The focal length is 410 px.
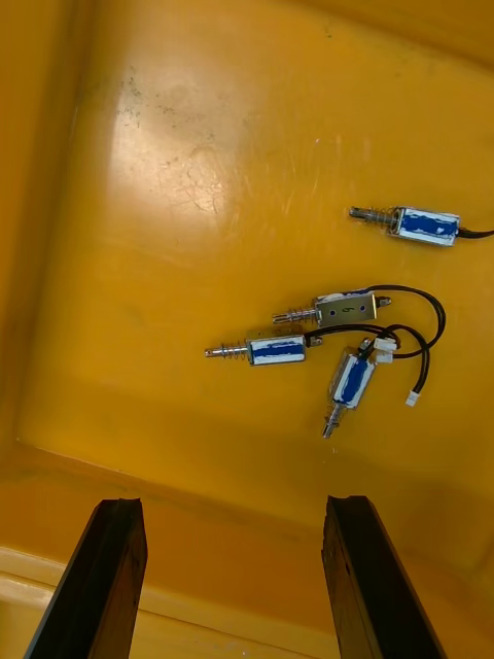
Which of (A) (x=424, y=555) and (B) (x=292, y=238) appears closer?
(B) (x=292, y=238)

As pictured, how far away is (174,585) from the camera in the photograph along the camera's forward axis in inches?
7.52

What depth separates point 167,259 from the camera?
0.709 ft

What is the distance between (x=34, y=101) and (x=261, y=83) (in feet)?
0.35

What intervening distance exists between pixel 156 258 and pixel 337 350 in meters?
0.11

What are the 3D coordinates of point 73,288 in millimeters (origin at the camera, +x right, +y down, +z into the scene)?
(-90, -17, 221)

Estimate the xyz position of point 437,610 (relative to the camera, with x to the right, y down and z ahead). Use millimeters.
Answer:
(112, 162, 222)

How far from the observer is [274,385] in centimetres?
23.1

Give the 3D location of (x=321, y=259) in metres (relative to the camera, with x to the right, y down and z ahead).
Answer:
(0.045, -0.031, 0.214)

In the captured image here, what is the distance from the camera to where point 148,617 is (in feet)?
0.63

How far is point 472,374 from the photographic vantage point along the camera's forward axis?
22.6 cm

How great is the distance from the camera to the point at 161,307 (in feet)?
0.73

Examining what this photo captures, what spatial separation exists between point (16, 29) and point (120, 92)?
0.158 feet

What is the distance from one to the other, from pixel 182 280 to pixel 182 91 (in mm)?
94

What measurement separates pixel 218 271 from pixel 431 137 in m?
0.13

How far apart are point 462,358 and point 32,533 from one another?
0.24 metres

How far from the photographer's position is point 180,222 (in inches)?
8.33

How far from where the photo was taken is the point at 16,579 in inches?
7.43

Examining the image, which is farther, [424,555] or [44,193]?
[424,555]

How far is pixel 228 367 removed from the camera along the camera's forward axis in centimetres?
22.9
